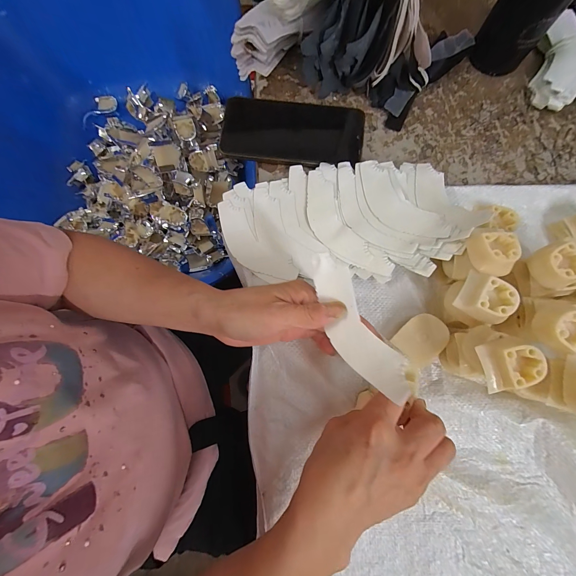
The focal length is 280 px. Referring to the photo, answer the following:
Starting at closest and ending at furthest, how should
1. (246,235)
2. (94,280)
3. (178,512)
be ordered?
(94,280) < (246,235) < (178,512)

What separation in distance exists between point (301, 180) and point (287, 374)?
0.209m

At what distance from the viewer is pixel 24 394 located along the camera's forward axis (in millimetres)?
174

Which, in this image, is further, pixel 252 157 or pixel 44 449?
pixel 252 157

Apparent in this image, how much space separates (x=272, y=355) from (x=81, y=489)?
0.569 feet

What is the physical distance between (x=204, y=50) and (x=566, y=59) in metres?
0.649

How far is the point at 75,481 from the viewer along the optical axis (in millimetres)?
195

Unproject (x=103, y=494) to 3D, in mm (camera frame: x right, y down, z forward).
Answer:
(-139, 155, 208)

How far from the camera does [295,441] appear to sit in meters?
0.271

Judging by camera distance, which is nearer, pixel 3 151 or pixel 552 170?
pixel 552 170

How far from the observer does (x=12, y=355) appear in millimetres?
177

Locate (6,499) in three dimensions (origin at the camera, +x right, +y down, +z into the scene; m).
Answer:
(-0.169, 0.127, 0.166)

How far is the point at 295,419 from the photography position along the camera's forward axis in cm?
27.4

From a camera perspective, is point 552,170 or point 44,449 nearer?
point 44,449

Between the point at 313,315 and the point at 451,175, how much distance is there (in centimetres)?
25.7

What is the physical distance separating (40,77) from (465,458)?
0.968 meters

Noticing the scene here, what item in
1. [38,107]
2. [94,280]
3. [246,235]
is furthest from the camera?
[38,107]

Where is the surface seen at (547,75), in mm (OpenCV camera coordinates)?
(303, -248, 323)

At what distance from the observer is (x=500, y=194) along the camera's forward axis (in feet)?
1.007

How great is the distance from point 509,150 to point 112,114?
2.477ft

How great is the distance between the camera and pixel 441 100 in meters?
0.341

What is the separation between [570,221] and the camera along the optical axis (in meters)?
0.287

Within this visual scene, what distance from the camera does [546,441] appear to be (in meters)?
0.257
